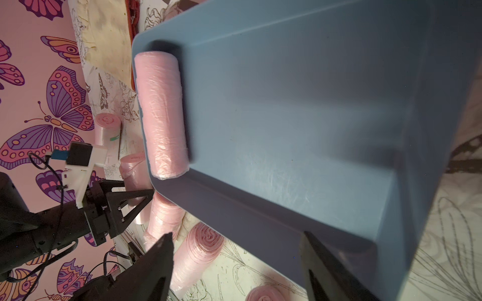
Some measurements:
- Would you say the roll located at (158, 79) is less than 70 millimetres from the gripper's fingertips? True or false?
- False
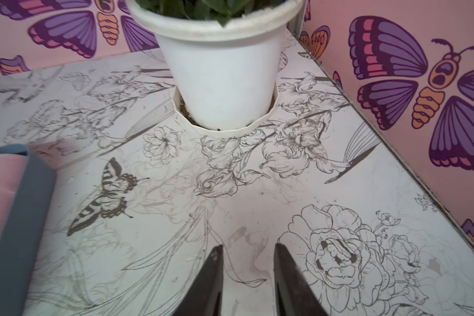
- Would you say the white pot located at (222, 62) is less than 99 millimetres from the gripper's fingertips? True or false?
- False
